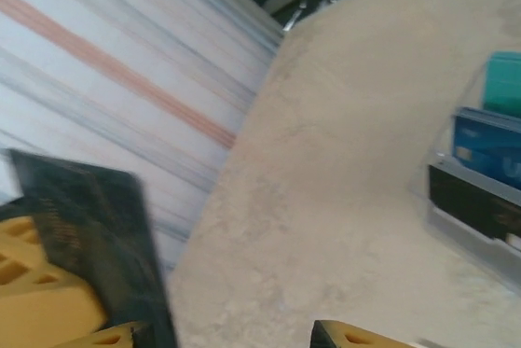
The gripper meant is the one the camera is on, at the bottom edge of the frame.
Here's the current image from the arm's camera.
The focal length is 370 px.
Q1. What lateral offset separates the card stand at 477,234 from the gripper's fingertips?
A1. Right by 0.156 m.

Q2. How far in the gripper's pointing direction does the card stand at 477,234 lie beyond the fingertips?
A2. Approximately 0.134 m.

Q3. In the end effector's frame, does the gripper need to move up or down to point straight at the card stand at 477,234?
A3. Down.

